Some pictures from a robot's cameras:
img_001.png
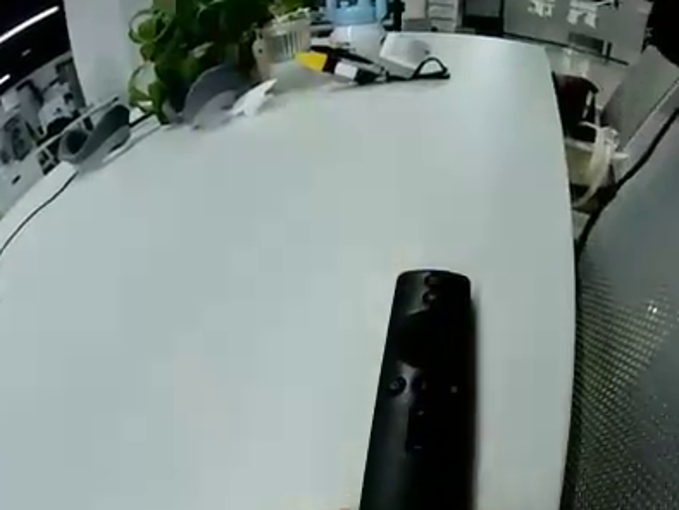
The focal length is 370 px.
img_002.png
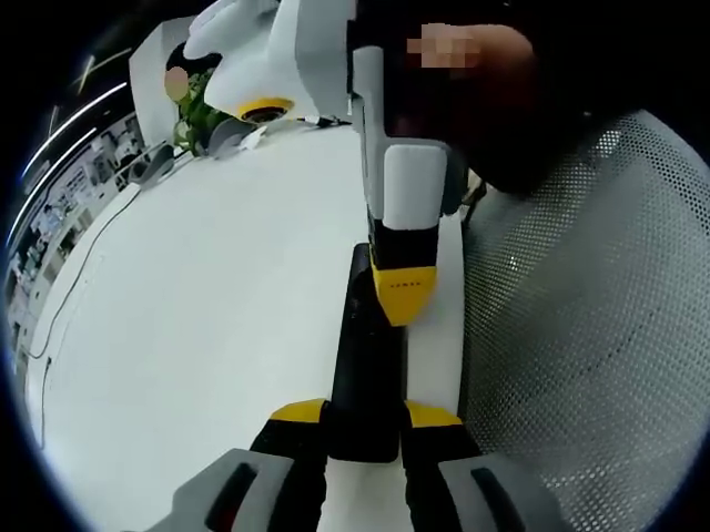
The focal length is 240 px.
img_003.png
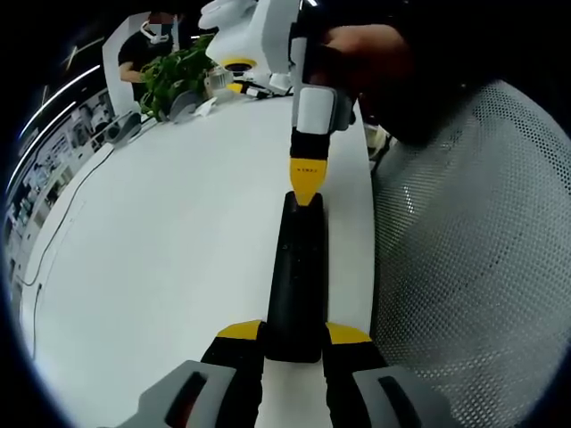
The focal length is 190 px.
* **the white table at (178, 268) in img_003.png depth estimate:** 146mm
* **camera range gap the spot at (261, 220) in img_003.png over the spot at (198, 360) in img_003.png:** 79mm
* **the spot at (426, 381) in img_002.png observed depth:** 128mm
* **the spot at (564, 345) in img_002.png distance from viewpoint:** 80mm
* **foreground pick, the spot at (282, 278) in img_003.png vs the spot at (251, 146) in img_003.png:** the spot at (282, 278) in img_003.png
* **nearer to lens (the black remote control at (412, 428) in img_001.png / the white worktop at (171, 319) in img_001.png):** the black remote control
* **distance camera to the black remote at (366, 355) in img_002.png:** 127mm
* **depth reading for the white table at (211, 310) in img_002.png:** 160mm
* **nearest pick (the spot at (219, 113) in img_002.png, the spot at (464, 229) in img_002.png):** the spot at (464, 229) in img_002.png
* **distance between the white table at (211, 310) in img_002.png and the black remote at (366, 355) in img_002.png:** 132mm
